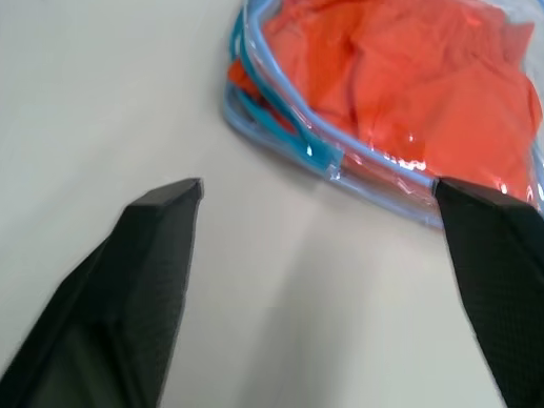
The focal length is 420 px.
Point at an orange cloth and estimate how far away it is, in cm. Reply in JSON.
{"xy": [406, 61], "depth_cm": 22.3}
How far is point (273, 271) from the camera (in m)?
0.161
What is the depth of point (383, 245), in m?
0.183
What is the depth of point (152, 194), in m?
0.089
